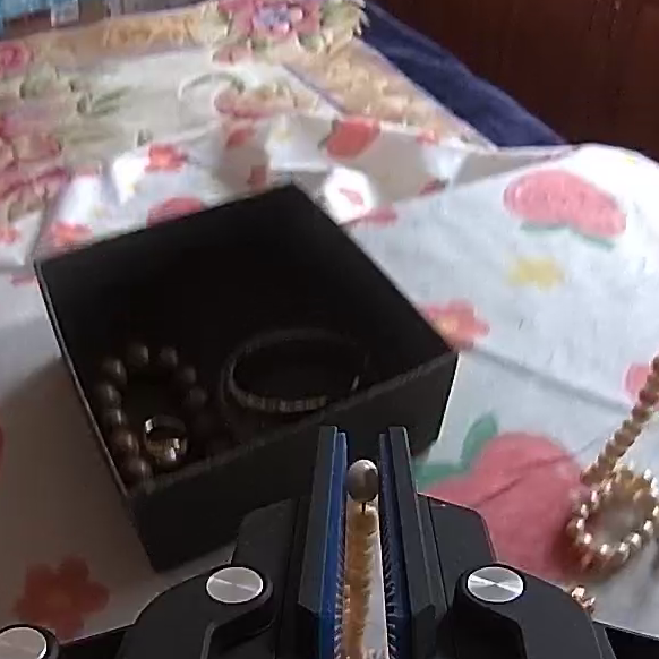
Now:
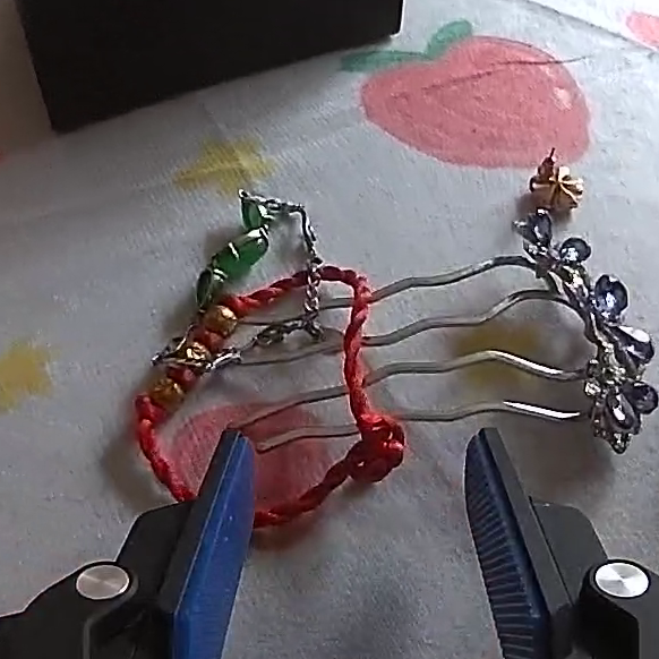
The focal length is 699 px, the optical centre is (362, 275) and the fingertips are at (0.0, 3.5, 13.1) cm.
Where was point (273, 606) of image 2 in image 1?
out of view
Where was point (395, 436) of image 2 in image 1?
out of view
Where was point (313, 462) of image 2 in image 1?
out of view
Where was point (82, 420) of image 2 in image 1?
out of view
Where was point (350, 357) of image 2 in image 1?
out of view
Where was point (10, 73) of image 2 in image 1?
[89, 482]
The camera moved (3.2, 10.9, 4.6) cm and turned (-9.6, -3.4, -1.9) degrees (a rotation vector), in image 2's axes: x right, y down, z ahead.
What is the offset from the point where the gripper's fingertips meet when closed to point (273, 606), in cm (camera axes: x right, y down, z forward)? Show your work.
In image 1: out of view, so can't triangulate
Depth ≈ 11.9 cm
Right of the camera ≈ -1.7 cm
Down from the camera ≈ 6.2 cm
From the fingertips = (right, down, depth) − fingertips = (-1.7, 6.2, 11.9) − (0.0, 3.5, 13.1) = (-1.7, 2.7, -1.2) cm
Would the fingertips close on that exact spot? no
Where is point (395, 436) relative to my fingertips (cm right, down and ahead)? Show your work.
In image 1: out of view, so can't triangulate
Depth ≈ 13.1 cm
Right of the camera = (x − centre x) × depth / focal length = (395 − 362) × 13.1 / 699 = 0.6 cm
Down from the camera = (y − centre y) × depth / focal length = (436 − 275) × 13.1 / 699 = 3.0 cm
From the fingertips = (right, down, depth) − fingertips = (0.6, 3.0, 13.1) − (0.0, 3.5, 13.1) = (0.6, -0.5, 0.0) cm
Would the fingertips close on that exact spot? yes
